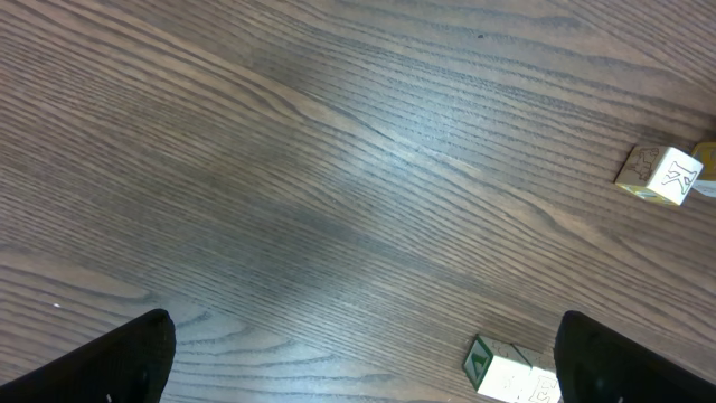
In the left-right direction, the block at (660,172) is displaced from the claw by 7.8 in right.
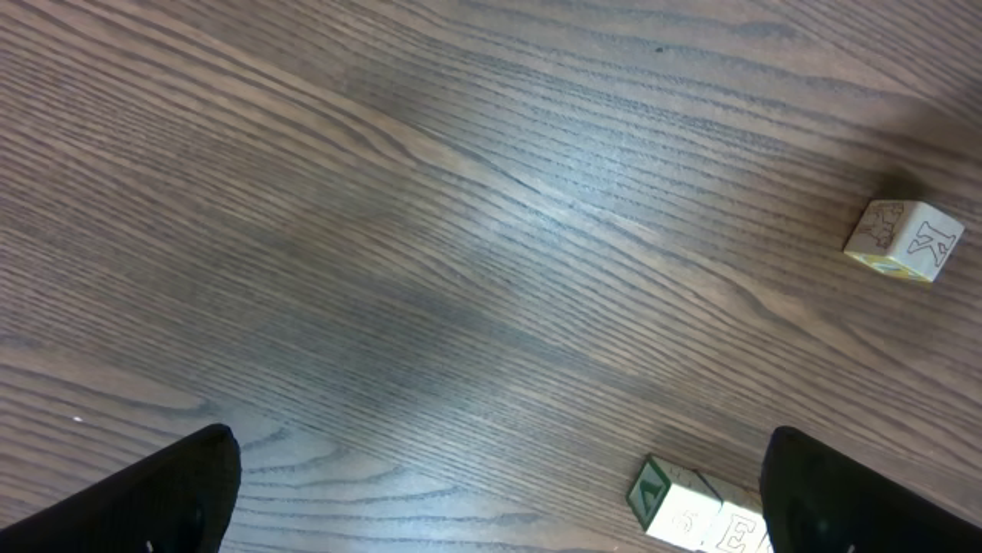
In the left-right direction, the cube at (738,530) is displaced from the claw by 4.9 in right.
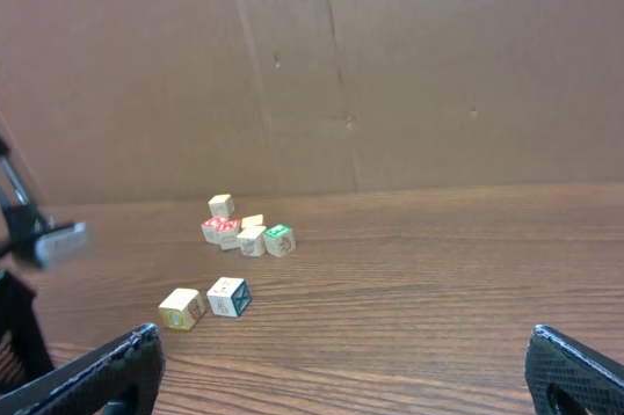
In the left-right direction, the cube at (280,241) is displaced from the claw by 3.3 in left.
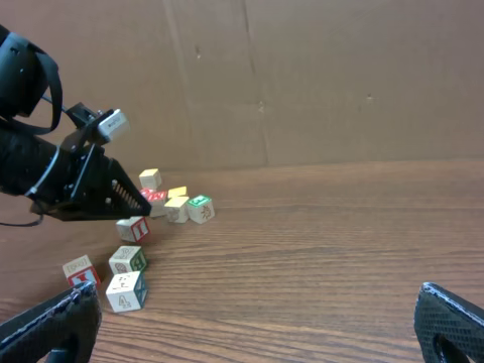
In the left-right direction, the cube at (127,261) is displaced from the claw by 6.1 in left.
